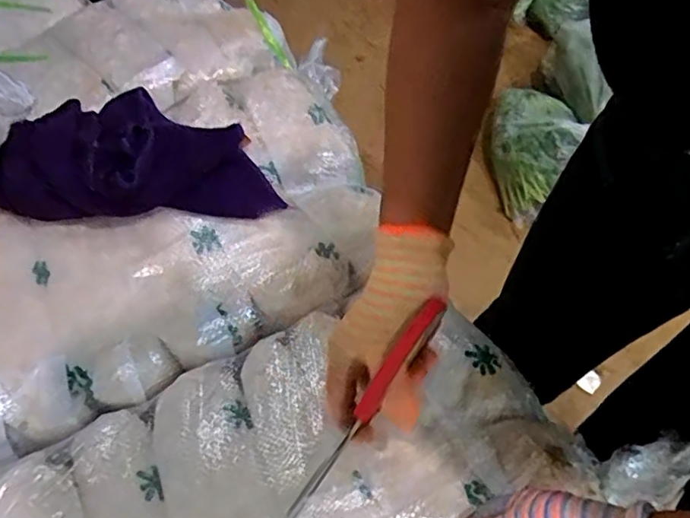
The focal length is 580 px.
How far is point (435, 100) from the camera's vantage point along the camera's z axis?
38.9cm

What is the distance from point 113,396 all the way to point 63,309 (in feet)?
0.297

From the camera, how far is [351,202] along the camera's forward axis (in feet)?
1.872

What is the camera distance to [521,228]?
140.9 cm

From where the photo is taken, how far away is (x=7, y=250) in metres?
0.518

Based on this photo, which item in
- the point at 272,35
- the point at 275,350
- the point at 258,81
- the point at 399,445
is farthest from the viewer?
the point at 272,35

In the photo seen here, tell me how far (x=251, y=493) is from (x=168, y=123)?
0.346 meters

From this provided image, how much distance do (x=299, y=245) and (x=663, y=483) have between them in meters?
0.349

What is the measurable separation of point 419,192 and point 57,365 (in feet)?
1.046

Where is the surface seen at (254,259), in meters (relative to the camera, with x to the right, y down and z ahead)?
(-0.082, 0.000, 0.514)

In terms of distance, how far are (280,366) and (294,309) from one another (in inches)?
2.10

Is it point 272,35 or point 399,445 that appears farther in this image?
point 272,35

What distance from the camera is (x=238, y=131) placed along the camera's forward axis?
0.586 meters

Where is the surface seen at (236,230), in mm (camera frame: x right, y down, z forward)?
(-100, -27, 528)

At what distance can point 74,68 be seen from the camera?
26.82 inches

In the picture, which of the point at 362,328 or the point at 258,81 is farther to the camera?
the point at 258,81

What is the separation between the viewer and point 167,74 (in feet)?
2.202

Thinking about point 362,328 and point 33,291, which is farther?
point 33,291

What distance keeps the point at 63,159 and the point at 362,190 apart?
28.3 centimetres

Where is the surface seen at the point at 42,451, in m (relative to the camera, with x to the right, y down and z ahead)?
(-0.232, 0.148, 0.430)

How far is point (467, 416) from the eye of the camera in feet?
1.530

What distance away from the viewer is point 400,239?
1.275 ft

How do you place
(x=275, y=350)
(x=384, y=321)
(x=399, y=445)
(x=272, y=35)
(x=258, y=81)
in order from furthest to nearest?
(x=272, y=35), (x=258, y=81), (x=275, y=350), (x=399, y=445), (x=384, y=321)
